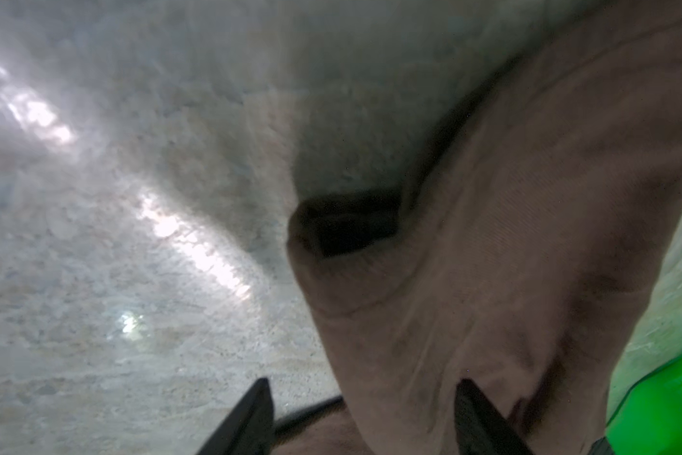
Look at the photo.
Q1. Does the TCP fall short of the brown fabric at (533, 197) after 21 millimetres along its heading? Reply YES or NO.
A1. YES

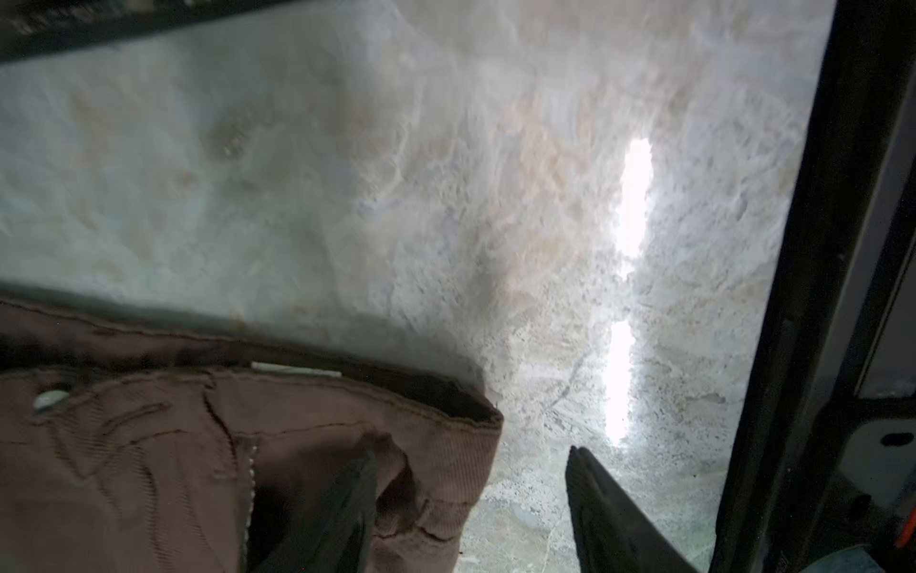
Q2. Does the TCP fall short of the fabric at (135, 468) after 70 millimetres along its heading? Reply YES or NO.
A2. NO

